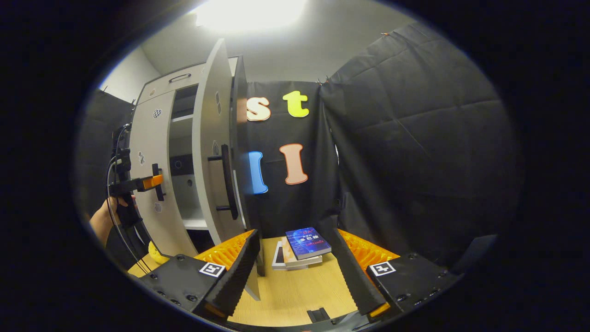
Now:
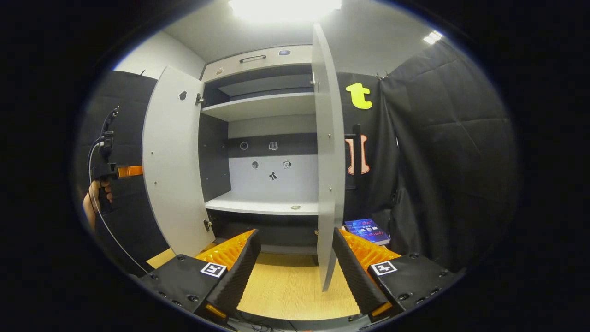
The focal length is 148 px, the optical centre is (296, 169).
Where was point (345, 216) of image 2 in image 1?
[288, 227]
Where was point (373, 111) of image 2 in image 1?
[309, 119]
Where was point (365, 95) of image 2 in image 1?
[302, 102]
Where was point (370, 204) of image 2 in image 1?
[314, 211]
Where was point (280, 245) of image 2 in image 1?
hidden
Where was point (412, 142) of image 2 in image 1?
[350, 146]
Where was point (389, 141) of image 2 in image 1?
[328, 147]
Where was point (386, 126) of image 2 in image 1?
[323, 132]
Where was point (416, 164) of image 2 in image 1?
[356, 168]
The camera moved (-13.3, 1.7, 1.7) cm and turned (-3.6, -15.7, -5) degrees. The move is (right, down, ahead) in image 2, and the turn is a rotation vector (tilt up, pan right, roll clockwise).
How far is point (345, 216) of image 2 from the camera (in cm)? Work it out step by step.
Same point in image 1: (288, 227)
Lens distortion: too large to triangulate
Depth ≈ 84.1 cm
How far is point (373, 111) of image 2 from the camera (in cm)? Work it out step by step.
Same point in image 1: (309, 119)
Lens distortion: too large to triangulate
Depth ≈ 76.8 cm
